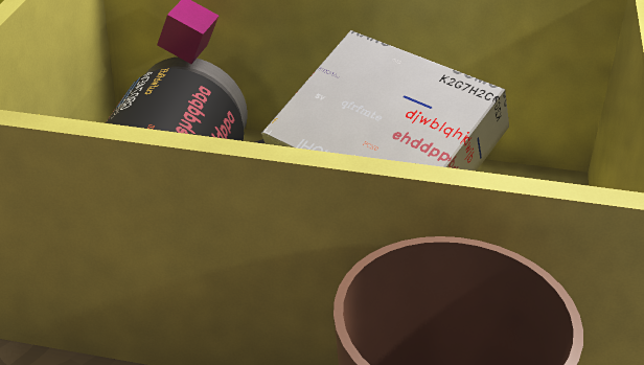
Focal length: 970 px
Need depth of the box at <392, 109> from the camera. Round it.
It's roughly 0.44 m from the lens.
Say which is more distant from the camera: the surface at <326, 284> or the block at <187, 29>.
Probably the block at <187, 29>.
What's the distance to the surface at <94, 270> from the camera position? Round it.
Close to 0.40 m.
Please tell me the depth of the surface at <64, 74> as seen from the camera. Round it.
About 0.50 m from the camera.
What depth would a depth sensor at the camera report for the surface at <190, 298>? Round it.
It's about 0.40 m away.
